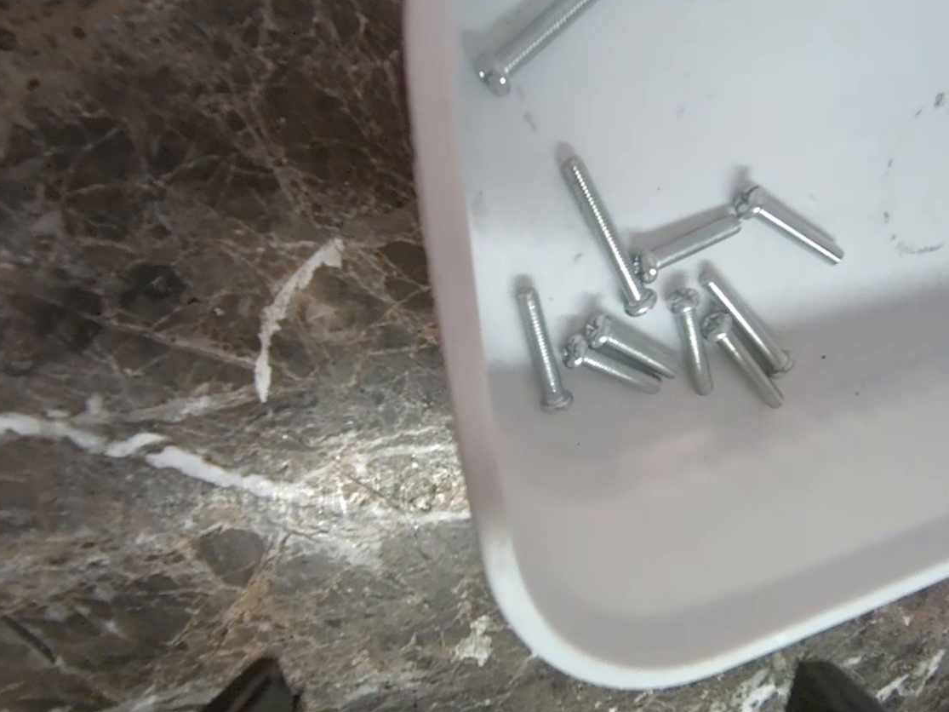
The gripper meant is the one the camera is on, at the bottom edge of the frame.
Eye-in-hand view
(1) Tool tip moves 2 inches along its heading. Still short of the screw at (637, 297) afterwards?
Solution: Yes.
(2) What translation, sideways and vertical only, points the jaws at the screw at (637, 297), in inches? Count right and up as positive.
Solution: 1.0, 1.3
